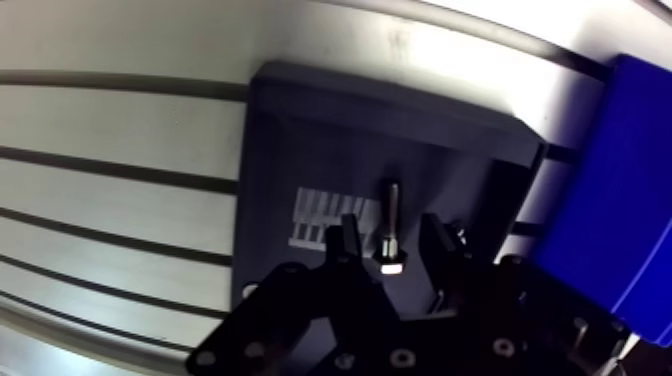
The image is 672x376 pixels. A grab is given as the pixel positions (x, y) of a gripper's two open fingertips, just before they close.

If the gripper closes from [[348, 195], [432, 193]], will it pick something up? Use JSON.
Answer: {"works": true}

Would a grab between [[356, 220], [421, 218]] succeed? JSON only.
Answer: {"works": true}

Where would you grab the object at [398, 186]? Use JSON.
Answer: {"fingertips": [[356, 216], [421, 216]]}

